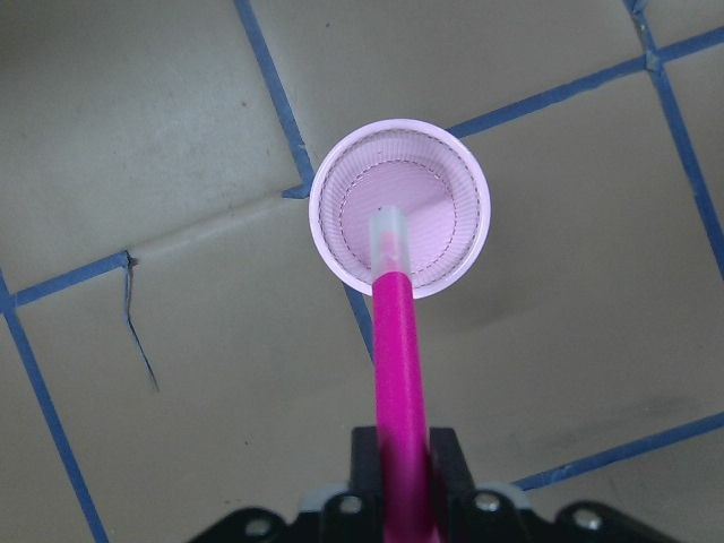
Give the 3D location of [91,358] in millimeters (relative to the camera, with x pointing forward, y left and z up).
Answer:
(377, 196, -62)

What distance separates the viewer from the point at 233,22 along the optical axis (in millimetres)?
355

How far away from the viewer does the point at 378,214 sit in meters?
0.211

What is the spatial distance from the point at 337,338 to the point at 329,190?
0.404 feet

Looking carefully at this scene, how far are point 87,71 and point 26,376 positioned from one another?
0.727ft

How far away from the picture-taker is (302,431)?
0.372m

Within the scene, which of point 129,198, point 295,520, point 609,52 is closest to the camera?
point 295,520

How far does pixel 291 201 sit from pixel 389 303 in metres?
0.199

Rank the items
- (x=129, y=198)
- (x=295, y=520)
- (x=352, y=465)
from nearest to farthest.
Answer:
(x=295, y=520) < (x=352, y=465) < (x=129, y=198)

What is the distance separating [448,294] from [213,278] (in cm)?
16.3

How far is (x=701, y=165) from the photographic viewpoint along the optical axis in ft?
1.127

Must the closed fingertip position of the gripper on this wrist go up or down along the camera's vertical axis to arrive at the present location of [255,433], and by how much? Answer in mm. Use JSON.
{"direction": "down", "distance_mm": 58}

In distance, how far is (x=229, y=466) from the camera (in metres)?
0.377

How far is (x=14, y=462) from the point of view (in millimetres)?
385

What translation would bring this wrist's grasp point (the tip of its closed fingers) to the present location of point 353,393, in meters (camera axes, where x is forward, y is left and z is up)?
(0.207, 0.019, -0.027)

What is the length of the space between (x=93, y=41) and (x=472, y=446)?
1.258 feet

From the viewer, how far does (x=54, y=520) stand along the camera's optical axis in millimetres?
387

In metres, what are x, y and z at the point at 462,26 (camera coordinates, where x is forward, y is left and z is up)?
(0.346, -0.064, 0.161)

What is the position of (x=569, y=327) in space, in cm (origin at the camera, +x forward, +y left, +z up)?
(35.6, -13.9, -3.8)

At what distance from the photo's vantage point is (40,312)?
14.82 inches

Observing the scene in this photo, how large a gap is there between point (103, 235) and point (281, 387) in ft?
0.539

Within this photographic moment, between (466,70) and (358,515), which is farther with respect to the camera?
(466,70)

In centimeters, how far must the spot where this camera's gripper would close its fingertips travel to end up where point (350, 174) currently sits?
20.0

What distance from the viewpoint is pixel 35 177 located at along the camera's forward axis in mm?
370

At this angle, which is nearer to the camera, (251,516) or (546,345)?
(251,516)

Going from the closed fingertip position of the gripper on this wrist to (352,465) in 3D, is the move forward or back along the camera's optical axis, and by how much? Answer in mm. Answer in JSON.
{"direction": "back", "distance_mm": 30}
